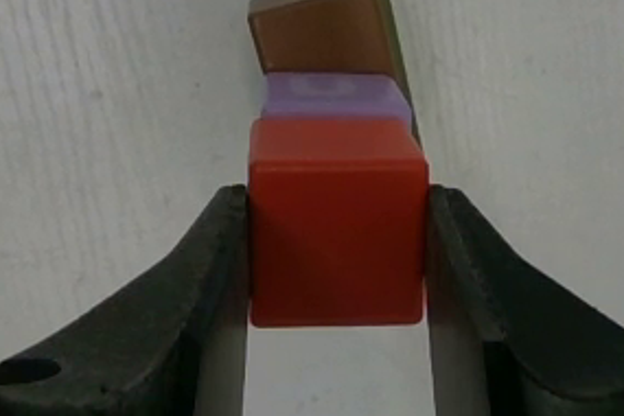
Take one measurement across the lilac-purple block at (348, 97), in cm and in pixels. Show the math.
Physical size ≈ 2.9 cm
Endpoints: (266, 91), (406, 102)
Size in the image = √((406 - 266)² + (102 - 91)²) = 140 px
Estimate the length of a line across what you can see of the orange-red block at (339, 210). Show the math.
Physical size ≈ 3.6 cm
Endpoints: (339, 119), (339, 325)
Size in the image = 325 - 119 = 206 px
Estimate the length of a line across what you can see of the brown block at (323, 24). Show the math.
Physical size ≈ 3.0 cm
Endpoints: (250, 24), (384, 24)
Size in the image = 384 - 250 = 134 px
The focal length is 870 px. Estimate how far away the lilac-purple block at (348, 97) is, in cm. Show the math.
Depth = focal length × physical size / size in the image = 870 × 2.9 / 140 = 18.0 cm
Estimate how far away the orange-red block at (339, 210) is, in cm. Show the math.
Depth = focal length × physical size / size in the image = 870 × 3.6 / 206 = 15.2 cm
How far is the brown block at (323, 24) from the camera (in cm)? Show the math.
Depth = focal length × physical size / size in the image = 870 × 3.0 / 134 = 19.5 cm
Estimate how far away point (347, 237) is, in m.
0.141
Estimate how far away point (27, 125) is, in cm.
25.3
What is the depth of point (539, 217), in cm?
27.6
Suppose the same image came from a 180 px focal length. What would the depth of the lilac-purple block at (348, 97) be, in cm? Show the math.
Depth = focal length × physical size / size in the image = 180 × 2.9 / 140 = 3.7 cm
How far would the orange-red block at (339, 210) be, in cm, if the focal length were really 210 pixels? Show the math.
Depth = focal length × physical size / size in the image = 210 × 3.6 / 206 = 3.7 cm
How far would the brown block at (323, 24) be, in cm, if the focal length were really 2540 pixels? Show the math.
Depth = focal length × physical size / size in the image = 2540 × 3.0 / 134 = 56.9 cm
